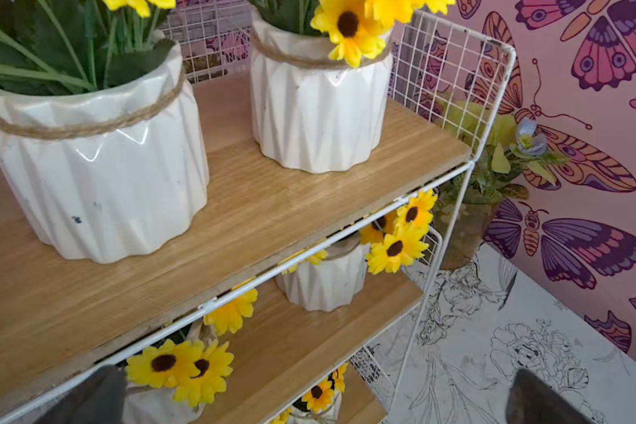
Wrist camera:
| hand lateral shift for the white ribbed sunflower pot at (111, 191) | left: 0.089 metres |
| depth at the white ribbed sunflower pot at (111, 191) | 0.167 metres |
